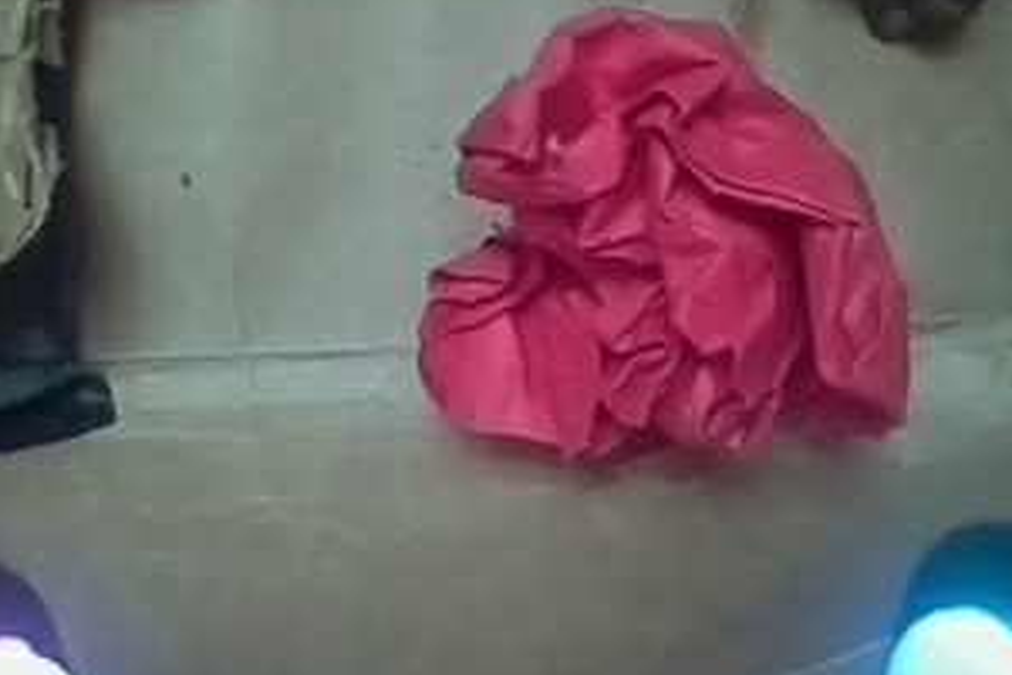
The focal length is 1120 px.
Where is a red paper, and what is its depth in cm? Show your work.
Location: (686, 285)
Edge pixels: (662, 21), (662, 440)
Span in pixels = 440 − 21 = 419 px
Physical span ≈ 5.1 cm
Depth = focal length × physical span / span in pixels = 1120 × 5.1 / 419 = 13.6 cm
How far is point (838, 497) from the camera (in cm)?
16.6
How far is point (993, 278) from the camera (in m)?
0.17
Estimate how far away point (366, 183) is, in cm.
16.8
